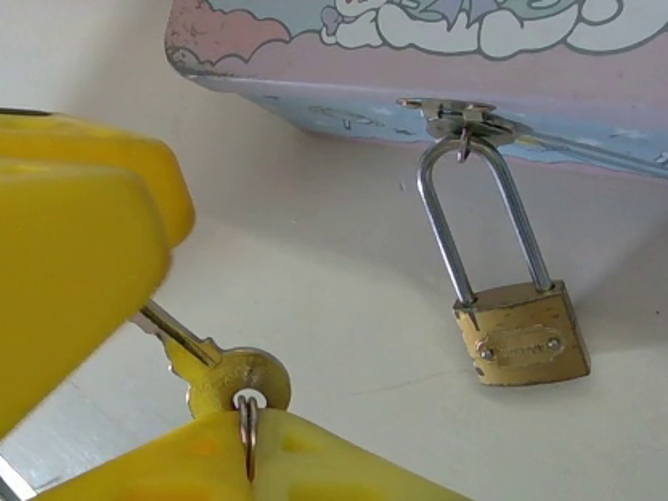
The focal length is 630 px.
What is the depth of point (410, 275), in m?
0.211
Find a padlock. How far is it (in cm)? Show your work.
Location: (522, 334)
Opposite edges: (450, 136), (539, 382)
Span in the image = sqrt((539 - 450)**2 + (382 - 136)**2) = 262 px
Real span ~ 7.2 cm
Depth = focal length * real span / span in the image = 630 * 7.2 / 262 = 17.3 cm
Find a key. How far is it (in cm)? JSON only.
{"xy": [219, 373], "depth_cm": 9.2}
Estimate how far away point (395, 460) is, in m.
0.204
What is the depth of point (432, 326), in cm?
20.4
